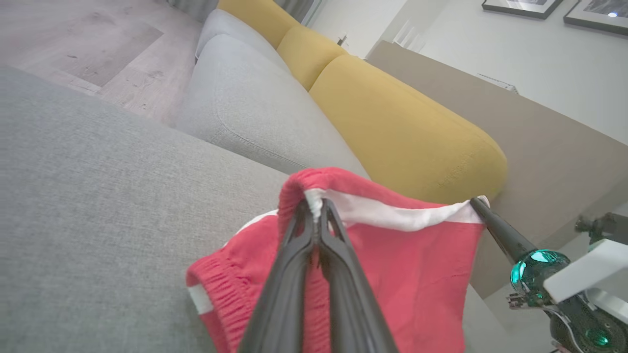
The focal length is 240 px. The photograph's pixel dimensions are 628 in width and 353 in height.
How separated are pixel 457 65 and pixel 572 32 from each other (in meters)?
0.529

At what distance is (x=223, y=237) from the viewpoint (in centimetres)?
19.4

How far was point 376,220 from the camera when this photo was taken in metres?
0.149

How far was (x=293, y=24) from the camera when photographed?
7.673 ft

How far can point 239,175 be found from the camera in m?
0.283

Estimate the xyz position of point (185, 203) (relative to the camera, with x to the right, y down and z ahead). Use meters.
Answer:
(-0.106, 0.013, 0.197)

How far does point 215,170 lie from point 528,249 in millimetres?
331

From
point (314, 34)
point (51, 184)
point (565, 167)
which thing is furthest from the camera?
point (314, 34)

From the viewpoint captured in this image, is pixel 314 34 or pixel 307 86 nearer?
pixel 307 86

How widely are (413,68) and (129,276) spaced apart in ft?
5.175

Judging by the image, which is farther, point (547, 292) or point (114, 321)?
point (547, 292)

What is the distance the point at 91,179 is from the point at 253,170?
17.5cm

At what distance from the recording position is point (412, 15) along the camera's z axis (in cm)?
161.6

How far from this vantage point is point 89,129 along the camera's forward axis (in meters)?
0.197

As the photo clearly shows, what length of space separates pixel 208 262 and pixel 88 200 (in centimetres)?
9.1

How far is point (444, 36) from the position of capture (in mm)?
1585

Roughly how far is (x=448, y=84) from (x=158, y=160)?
130.8 cm

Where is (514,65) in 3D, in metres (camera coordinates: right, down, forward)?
(1.032, -0.633, 1.188)

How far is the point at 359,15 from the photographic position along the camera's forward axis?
6.511 ft

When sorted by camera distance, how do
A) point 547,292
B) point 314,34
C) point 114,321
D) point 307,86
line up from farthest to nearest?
point 314,34 > point 307,86 > point 547,292 > point 114,321

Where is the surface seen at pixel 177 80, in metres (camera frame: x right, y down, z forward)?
(-0.722, -0.571, 1.254)

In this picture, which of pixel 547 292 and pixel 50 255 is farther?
pixel 547 292

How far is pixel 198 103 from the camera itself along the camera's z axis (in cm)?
57.0
